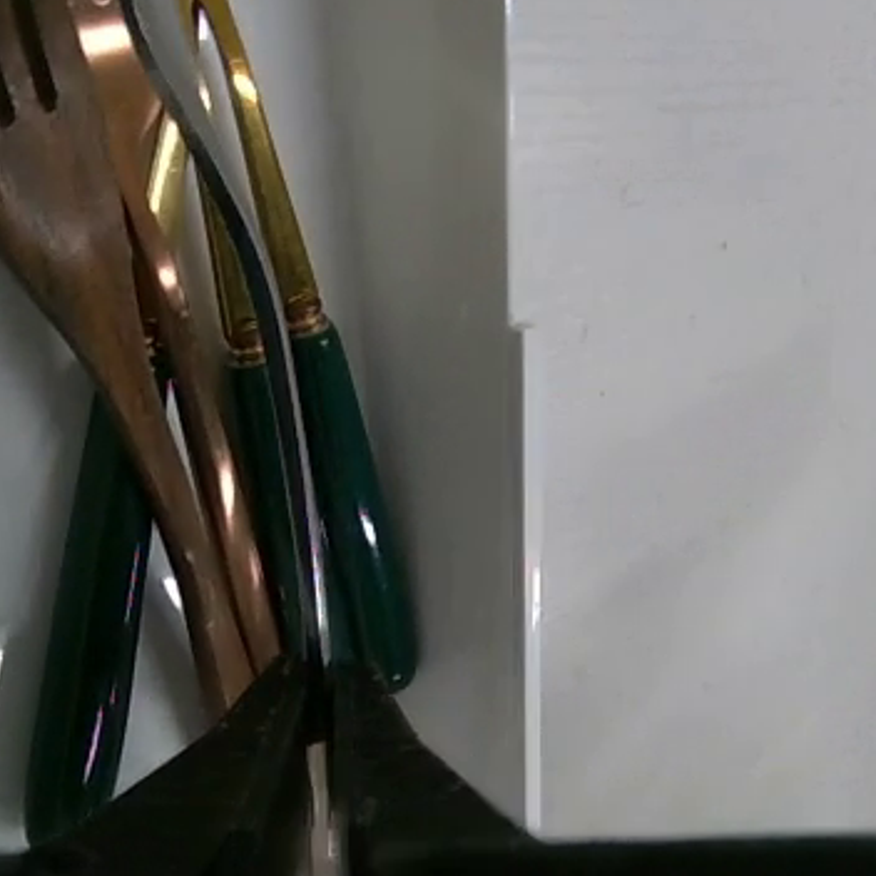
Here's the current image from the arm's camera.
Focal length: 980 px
For the fingers to line up with the copper fork at <8, 103>, the hand should shift 35 millimeters to the left.
The along-axis distance from the fingertips to the copper fork at <8, 103> works out to 33 millimeters.
